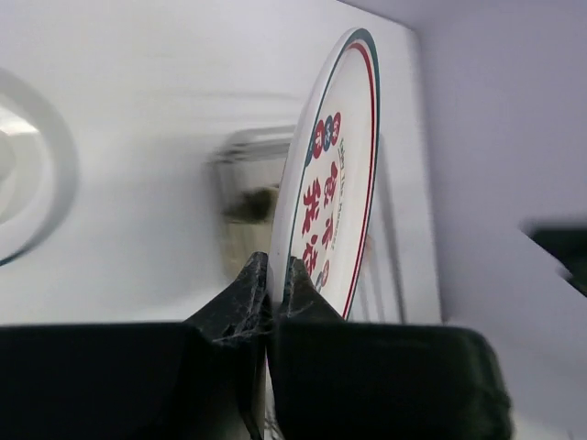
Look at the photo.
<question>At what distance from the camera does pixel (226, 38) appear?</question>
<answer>19.1 in</answer>
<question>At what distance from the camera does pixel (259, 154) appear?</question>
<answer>20.1 in</answer>
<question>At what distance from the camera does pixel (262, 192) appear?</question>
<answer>16.2 in</answer>
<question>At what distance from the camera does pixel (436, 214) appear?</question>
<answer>33.7 in</answer>
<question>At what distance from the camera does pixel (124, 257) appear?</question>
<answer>15.3 in</answer>
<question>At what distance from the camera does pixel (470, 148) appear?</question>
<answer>30.3 in</answer>
